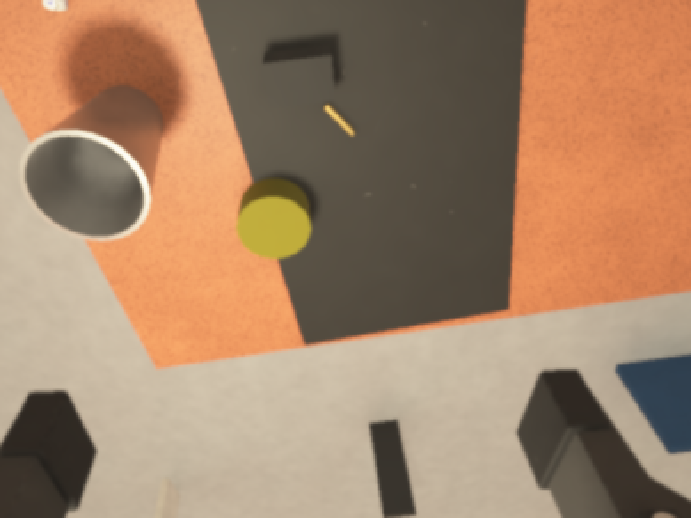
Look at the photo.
Estimate how far from the lens the surface at x=475, y=419 is. Use cm. Reply in plain English.
It's 210.1 cm away.

Distance from camera: which is greater, the cap seen at x=274, y=219 or the surface at x=469, y=398? Reply in plain English.
It's the surface at x=469, y=398.

Which object has the greater depth, the cup seen at x=95, y=172 or the surface at x=91, y=290? Reply in plain English.
The surface at x=91, y=290 is more distant.

what's the real distance the cup seen at x=95, y=172 to the cap seen at x=274, y=219
Use cm. Reply in plain English.
About 13.6 cm.

is the surface at x=263, y=27 further away than 60 cm from cam
no

If I'm looking through this camera, how far away is the surface at x=13, y=382 in cm? Reply in plain English.
Estimated at 173.9 cm.

Depth of the surface at x=484, y=121 from the viewer in cm? Reply in plain English.
Its depth is about 40.8 cm.

At what distance from the camera does the surface at x=128, y=117 appear in cm? Reply in plain English.
Looks like 31.9 cm.

